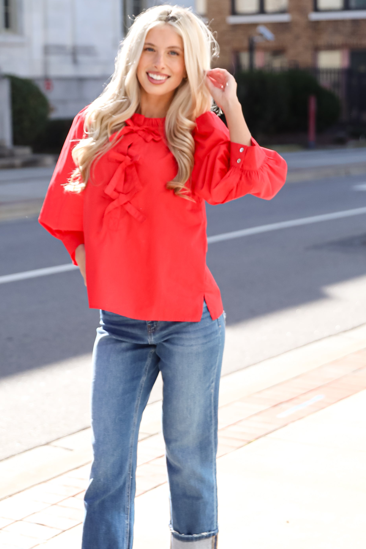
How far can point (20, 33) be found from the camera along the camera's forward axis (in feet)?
87.2

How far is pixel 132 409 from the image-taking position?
3167 millimetres

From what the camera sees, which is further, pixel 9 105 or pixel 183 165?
pixel 9 105

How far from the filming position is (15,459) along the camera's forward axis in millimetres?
5080

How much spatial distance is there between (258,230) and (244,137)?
10.3 metres

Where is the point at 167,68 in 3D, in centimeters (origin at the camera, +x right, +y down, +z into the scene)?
(-5, -60, 308)

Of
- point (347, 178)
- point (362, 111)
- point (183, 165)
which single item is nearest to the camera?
point (183, 165)

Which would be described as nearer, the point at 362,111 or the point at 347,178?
the point at 347,178

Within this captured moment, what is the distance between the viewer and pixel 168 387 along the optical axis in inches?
126

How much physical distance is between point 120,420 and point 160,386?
3.31 meters

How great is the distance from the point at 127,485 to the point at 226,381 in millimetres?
3354

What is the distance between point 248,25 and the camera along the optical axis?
46.1m

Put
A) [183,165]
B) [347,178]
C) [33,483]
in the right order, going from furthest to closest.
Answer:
[347,178]
[33,483]
[183,165]

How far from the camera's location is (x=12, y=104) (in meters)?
24.1

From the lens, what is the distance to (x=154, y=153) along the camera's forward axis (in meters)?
3.09

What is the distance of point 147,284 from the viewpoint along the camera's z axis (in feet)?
10.2

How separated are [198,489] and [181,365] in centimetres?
43

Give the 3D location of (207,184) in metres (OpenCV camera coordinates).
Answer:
(0.07, -0.26, 3.07)

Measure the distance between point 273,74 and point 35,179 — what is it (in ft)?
42.6

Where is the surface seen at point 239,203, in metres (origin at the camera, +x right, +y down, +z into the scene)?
(0.88, -1.11, 16.53)

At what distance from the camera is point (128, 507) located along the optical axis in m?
3.21

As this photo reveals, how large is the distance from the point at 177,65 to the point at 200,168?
1.01 feet

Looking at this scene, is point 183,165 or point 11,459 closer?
point 183,165
